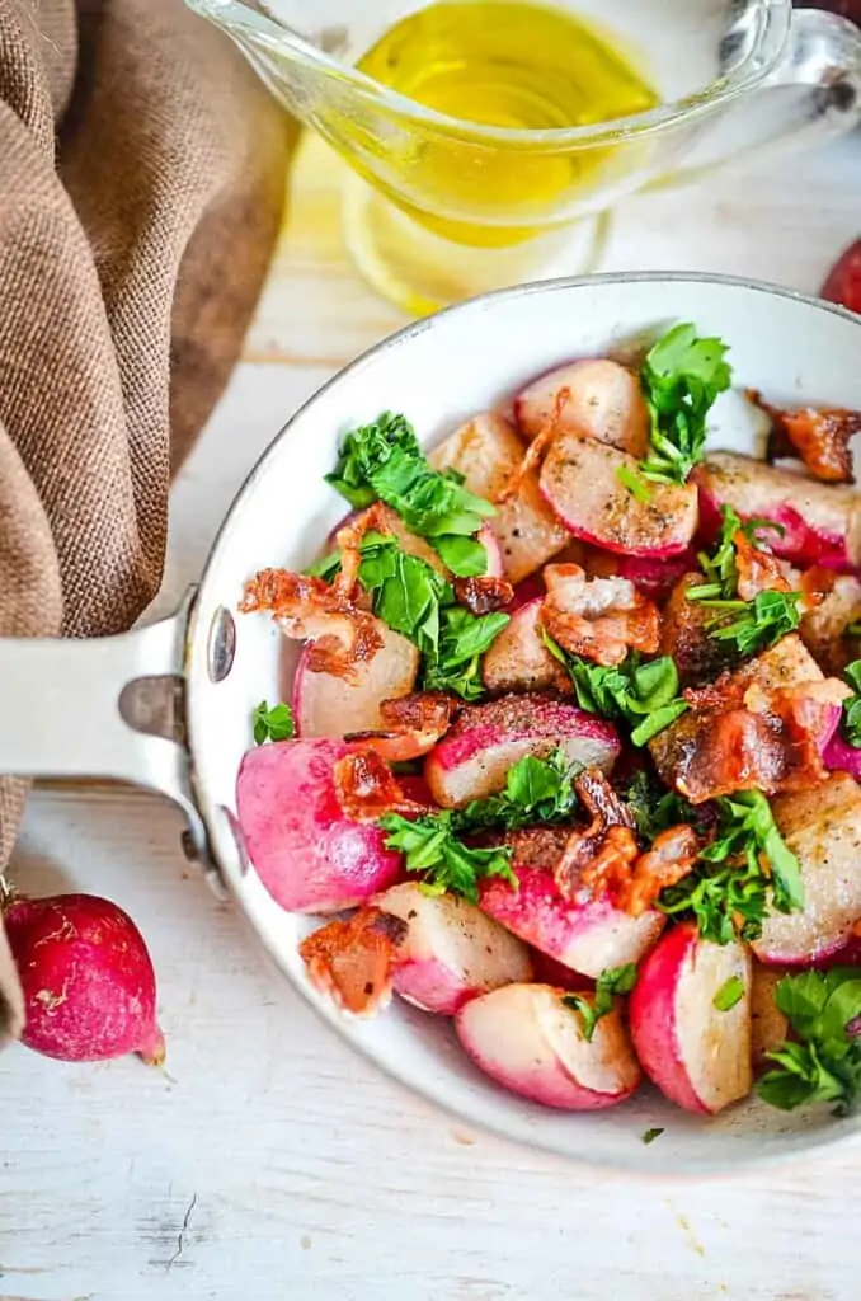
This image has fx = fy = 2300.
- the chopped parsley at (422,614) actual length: 4 cm.
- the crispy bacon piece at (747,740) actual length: 4 cm.
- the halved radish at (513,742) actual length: 4 cm.
